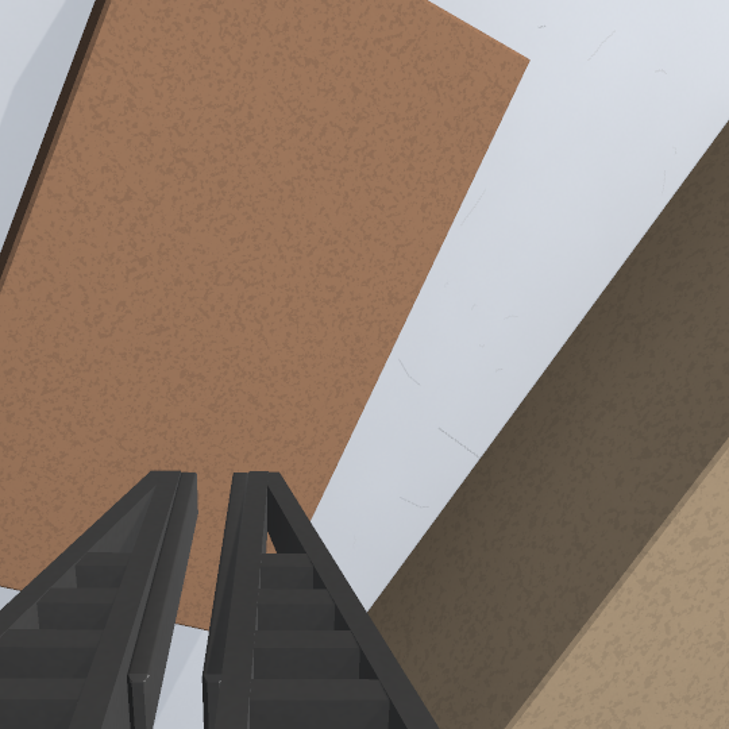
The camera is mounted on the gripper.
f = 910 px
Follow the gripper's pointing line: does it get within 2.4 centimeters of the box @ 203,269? yes
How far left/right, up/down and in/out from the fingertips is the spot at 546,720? right by 6.1 centimeters, down by 8.2 centimeters and forward by 5.1 centimeters
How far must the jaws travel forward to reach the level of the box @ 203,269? about 6.8 centimeters
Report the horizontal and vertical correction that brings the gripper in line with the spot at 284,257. right by 0.7 centimeters and up by 1.2 centimeters
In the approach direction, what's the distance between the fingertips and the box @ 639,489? about 6.9 centimeters
